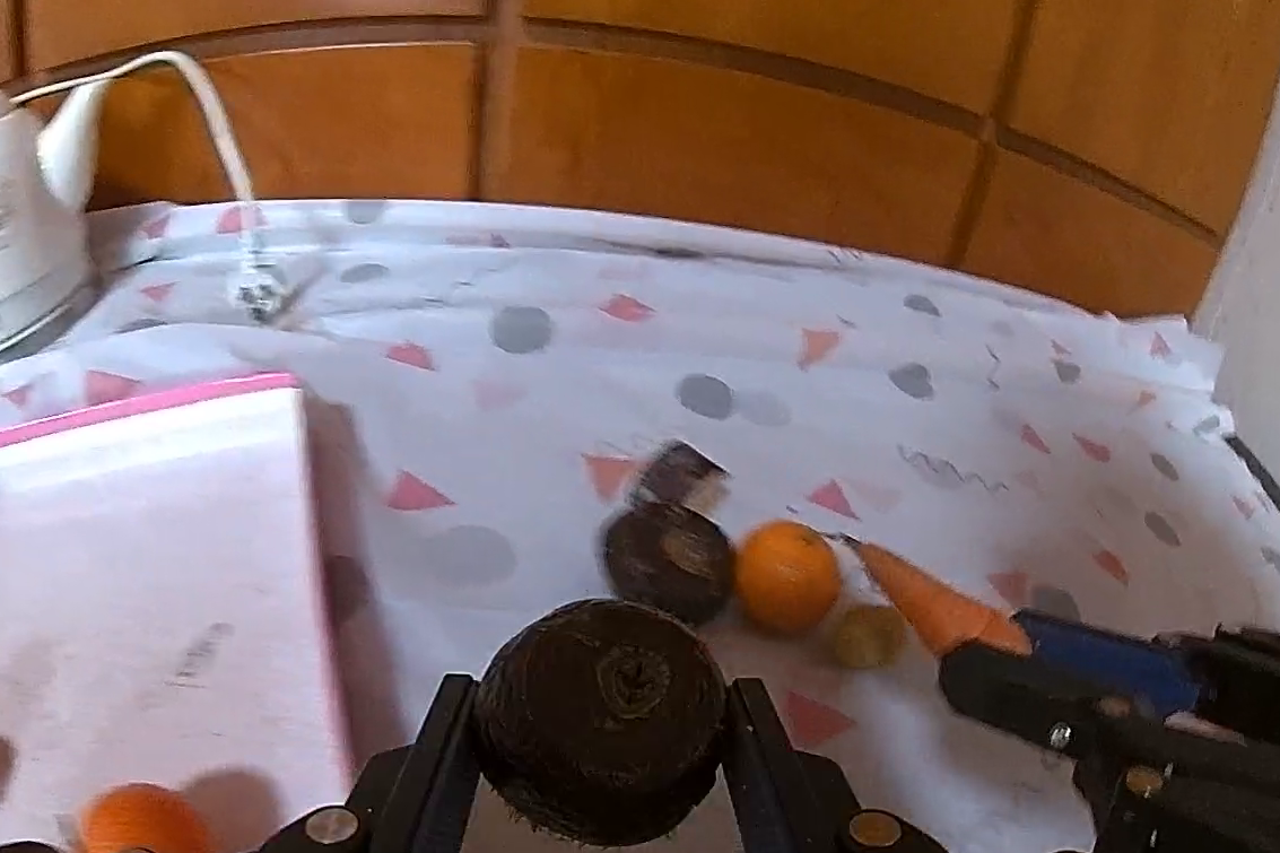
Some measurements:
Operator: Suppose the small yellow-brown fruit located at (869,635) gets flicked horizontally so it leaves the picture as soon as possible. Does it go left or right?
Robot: right
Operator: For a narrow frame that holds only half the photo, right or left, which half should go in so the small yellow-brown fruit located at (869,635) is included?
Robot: right
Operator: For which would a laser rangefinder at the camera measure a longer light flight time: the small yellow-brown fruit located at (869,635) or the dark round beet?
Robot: the small yellow-brown fruit
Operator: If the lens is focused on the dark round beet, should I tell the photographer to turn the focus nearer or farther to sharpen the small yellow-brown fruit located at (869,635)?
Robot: farther
